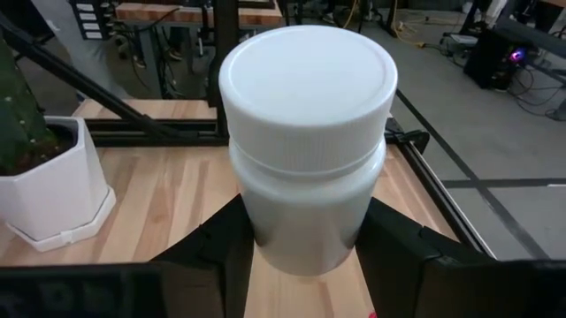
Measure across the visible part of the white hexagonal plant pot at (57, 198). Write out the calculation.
Physical size ≈ 15.0 cm
Edge pixels: (23, 238), (93, 146)
Apparent size = √((93 − 23)² + (238 − 146)²) = 116 px
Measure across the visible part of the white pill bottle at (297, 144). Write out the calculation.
Physical size ≈ 7.1 cm
Edge pixels: (278, 268), (316, 25)
Apparent size = √((316 − 278)² + (268 − 25)²) = 246 px
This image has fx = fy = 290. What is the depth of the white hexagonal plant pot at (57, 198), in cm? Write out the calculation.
Distance = focal length × physical size / apparent size = 290 × 15.0 / 116 = 37.5 cm
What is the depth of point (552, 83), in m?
2.82
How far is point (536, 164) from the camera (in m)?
2.02
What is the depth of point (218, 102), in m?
0.53
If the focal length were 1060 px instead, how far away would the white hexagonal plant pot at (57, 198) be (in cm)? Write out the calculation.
Distance = focal length × physical size / apparent size = 1060 × 15.0 / 116 = 137.1 cm
